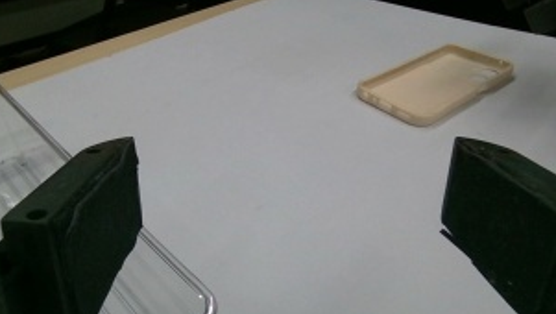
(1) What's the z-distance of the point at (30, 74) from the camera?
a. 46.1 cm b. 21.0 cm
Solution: a. 46.1 cm
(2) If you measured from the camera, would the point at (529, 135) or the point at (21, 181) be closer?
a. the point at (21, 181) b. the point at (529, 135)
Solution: a. the point at (21, 181)
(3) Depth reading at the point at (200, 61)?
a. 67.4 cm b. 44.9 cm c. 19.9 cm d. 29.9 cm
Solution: b. 44.9 cm
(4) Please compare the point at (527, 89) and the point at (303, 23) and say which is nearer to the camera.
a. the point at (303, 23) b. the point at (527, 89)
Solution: b. the point at (527, 89)
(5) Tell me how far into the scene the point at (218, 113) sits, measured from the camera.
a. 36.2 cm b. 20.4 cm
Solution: a. 36.2 cm
